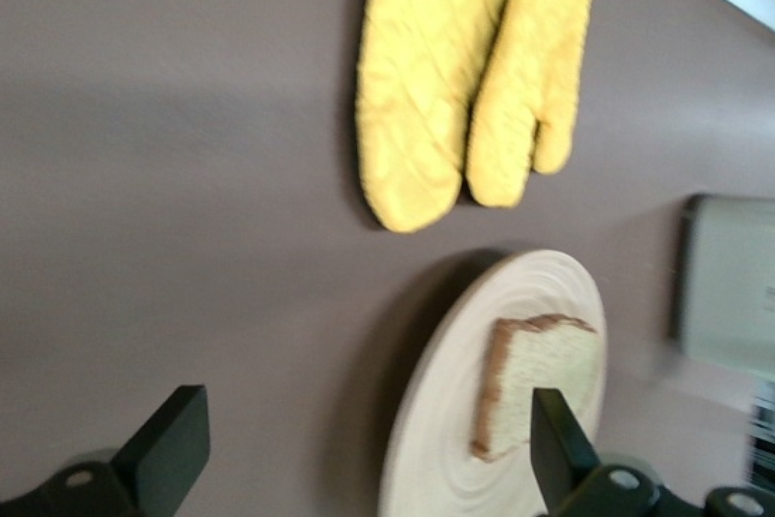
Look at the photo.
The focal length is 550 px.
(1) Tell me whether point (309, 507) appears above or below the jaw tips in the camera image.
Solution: Below
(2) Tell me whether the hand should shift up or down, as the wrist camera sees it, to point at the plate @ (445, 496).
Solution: down
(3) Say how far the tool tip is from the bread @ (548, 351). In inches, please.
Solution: 12.4
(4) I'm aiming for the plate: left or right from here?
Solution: right
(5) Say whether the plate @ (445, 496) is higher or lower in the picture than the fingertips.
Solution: Lower
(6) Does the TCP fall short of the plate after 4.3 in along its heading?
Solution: Yep
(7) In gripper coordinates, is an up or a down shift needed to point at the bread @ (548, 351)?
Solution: down
